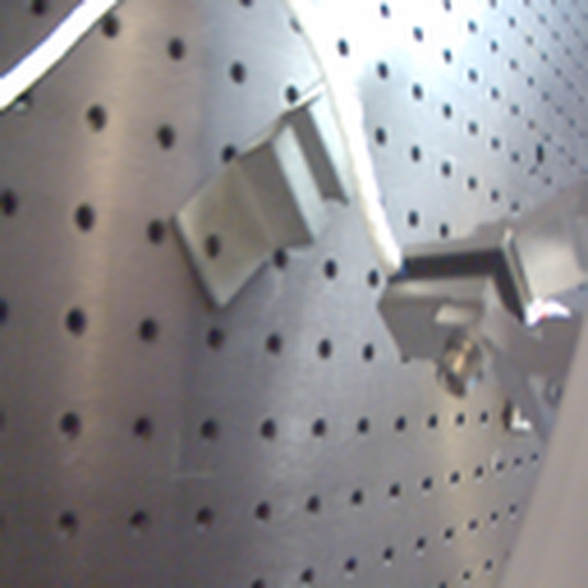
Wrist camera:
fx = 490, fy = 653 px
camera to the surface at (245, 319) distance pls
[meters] around 0.172 m
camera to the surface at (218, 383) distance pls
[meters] around 0.166 m
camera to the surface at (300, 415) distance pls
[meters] around 0.187 m
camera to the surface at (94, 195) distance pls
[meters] around 0.139 m
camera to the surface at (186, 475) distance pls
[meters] around 0.158 m
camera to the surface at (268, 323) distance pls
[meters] around 0.178 m
